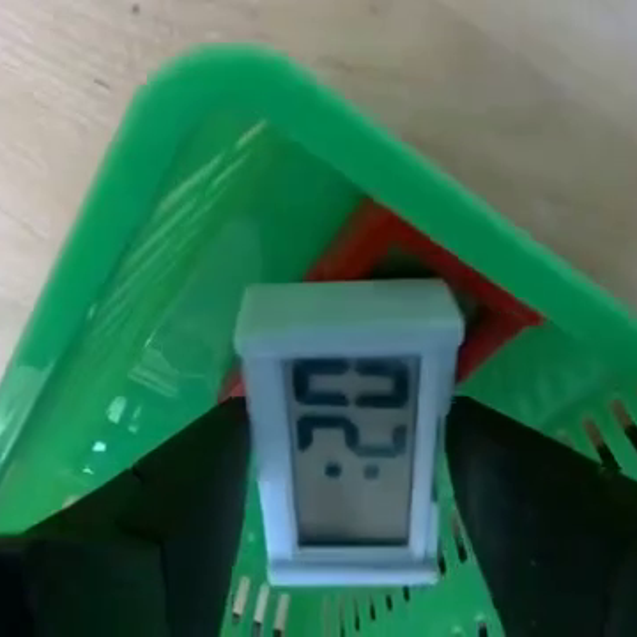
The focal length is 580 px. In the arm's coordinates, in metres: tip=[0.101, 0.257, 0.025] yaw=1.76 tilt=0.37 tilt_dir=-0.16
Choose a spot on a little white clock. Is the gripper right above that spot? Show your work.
Little white clock: at (345, 434)
Going straight down, the gripper lands at: (347, 416)
Offset right in the image ≈ 0.000 m
Offset up in the image ≈ 0.005 m (measured parallel to the ground, though from here the point appears below the landing spot)
Image right, in the arm's axes = (cos(yaw), sin(yaw)) = (cos(1.76), sin(1.76)) = (-0.188, 0.982)
Image up, in the arm's axes = (-sin(yaw), cos(yaw)) = (-0.982, -0.188)
Move = offset right × image right + offset up × image up = 0.000 × (-0.188, 0.982) + 0.005 × (-0.982, -0.188) = (-0.005, -0.001) m
New position = tip + move = (0.101, 0.257) + (-0.005, -0.001) = (0.096, 0.256) m
Length of the move = √((-0.005)² + (-0.001)²) = 0.005 m
Lined up (within 0.02 m)? 0.005 < 0.02, so yes
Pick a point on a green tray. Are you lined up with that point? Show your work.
Green tray: at (167, 266)
Going straight down, the gripper lands at: (347, 416)
Offset right in the image ≈ -0.042 m
Offset up in the image ≈ 0.012 m
Image right, in the arm's axes = (cos(yaw), sin(yaw)) = (cos(1.76), sin(1.76)) = (-0.188, 0.982)
Image up, in the arm's axes = (-sin(yaw), cos(yaw)) = (-0.982, -0.188)
Move = offset right × image right + offset up × image up = -0.042 × (-0.188, 0.982) + 0.012 × (-0.982, -0.188) = (-0.004, -0.044) m
New position = tip + move = (0.101, 0.257) + (-0.004, -0.044) = (0.097, 0.213) m
Length of the move = √((-0.004)² + (-0.044)²) = 0.044 m
Lined up (within 0.02 m)? 0.044 ≥ 0.02, so no
